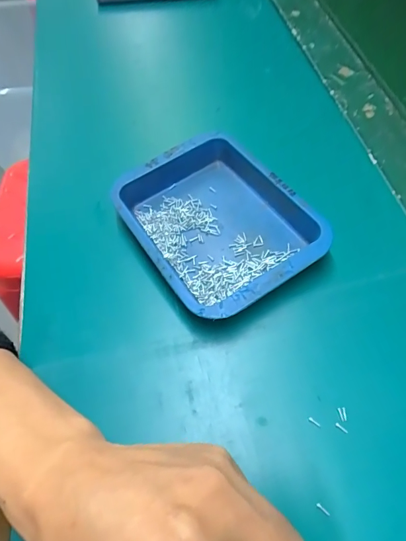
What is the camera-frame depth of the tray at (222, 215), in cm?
31.1
